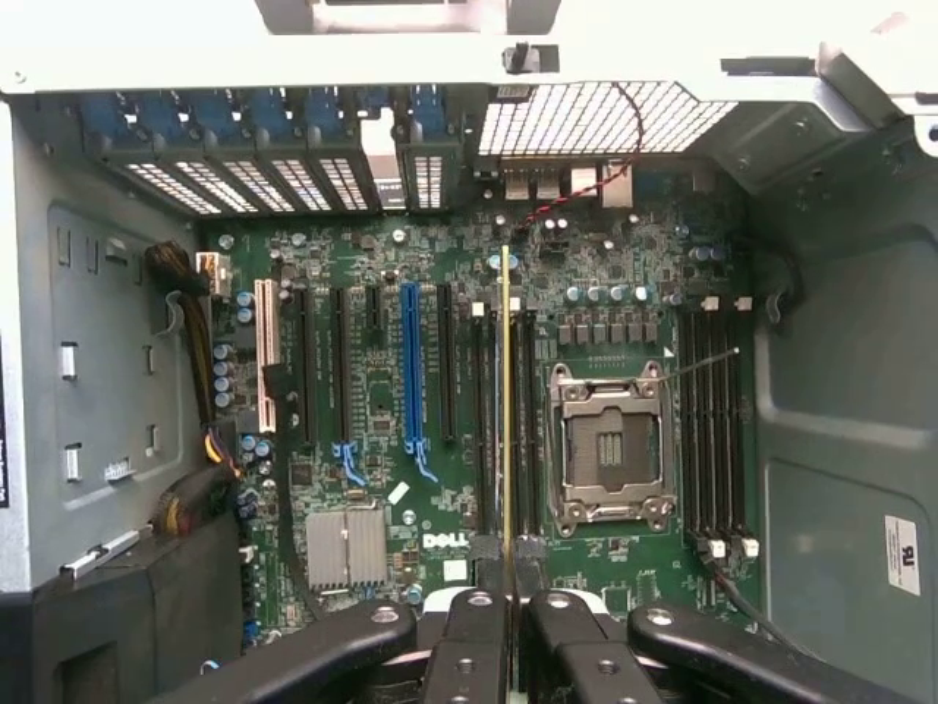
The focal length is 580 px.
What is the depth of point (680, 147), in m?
0.302
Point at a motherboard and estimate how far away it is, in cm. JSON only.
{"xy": [373, 314], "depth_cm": 33.0}
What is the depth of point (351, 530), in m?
0.329
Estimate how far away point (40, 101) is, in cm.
20.1
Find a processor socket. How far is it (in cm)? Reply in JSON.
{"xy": [610, 448], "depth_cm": 34.2}
